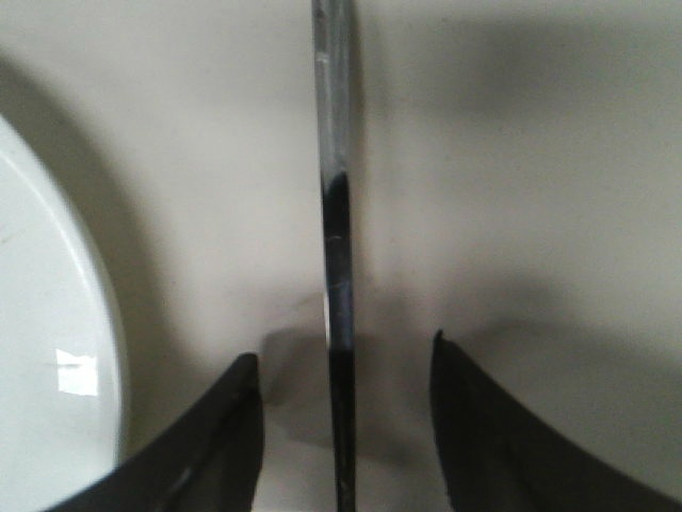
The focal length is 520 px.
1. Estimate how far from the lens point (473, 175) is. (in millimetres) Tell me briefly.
Somewhere near 124 mm.
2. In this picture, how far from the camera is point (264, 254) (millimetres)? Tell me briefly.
Close to 128 mm.
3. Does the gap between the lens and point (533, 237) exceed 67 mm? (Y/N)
Y.
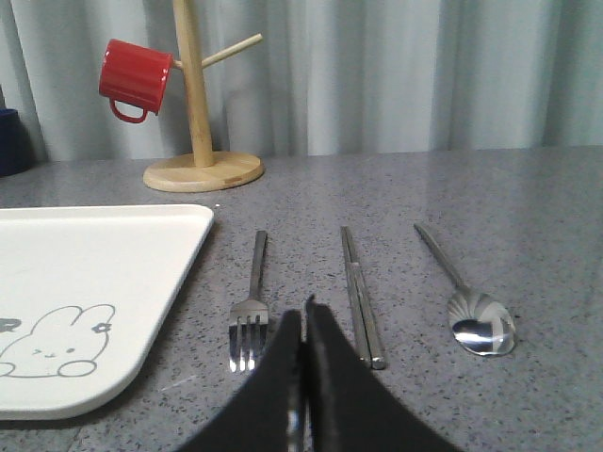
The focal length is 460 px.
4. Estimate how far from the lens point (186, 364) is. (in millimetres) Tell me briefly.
Somewhere near 260 mm.
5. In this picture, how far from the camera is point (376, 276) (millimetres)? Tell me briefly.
Close to 341 mm.
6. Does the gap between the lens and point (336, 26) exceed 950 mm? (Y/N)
N.
